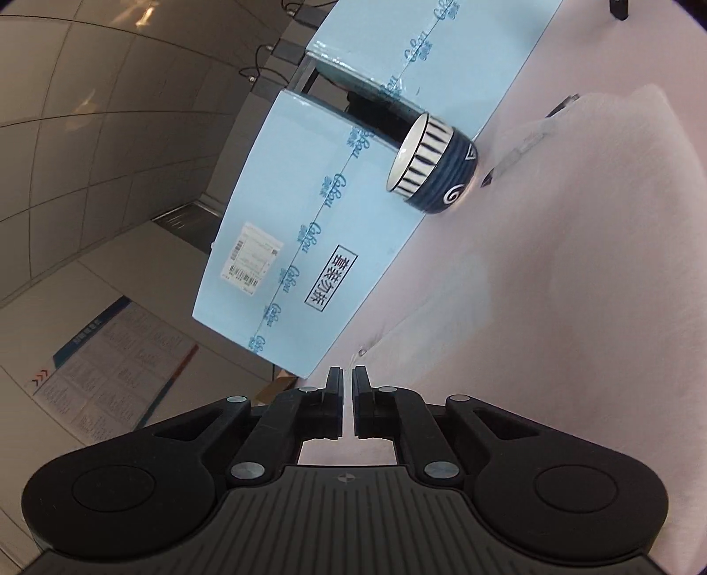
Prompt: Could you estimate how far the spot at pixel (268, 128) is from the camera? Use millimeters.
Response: 441 millimeters.

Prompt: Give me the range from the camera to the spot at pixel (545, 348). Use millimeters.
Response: The depth is 136 millimeters.

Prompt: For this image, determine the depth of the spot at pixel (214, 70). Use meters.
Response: The depth is 2.654 meters.

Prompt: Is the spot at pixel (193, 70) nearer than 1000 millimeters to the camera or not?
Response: No.

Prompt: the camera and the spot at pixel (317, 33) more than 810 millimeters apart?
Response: No.

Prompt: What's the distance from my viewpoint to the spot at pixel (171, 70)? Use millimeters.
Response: About 2041 millimeters.

